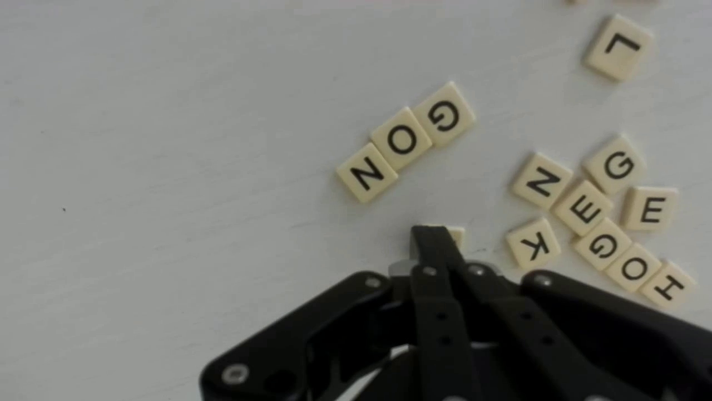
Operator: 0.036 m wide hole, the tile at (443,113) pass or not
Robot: yes
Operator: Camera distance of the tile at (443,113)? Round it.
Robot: around 0.16 m
